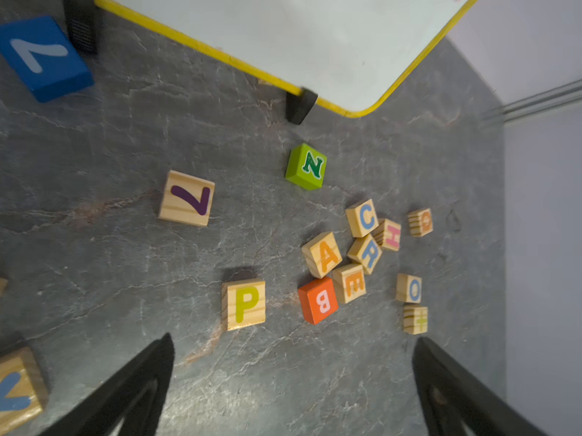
If this photo were printed on thin paper and held up to a light, would the blue block at (41, 56) look to the right or left of the orange block at (318, 300) when seen from the back?
a. left
b. right
b
Were both items moved onto the same ray from the camera without changing their distances, which would be the occluder, the green block at (306, 165) or the blue block at (41, 56)?
a. the blue block
b. the green block
a
Going to the green block at (306, 165) after the blue block at (41, 56), would the gripper head right or left?
a. right
b. left
a
Sorting the orange block at (318, 300) and the green block at (306, 165) by pixel row counted from the top, largest first, which ends up first in the list: the orange block at (318, 300) or the green block at (306, 165)?
a. the orange block
b. the green block
a
Would it be a mistake to say the green block at (306, 165) is farther from the camera than the blue block at (41, 56)?
a. yes
b. no
b
Which side of the photo, bottom or top, should a crop start from so that the blue block at (41, 56) disappears before the orange block at (318, 300)?
a. top
b. bottom
a
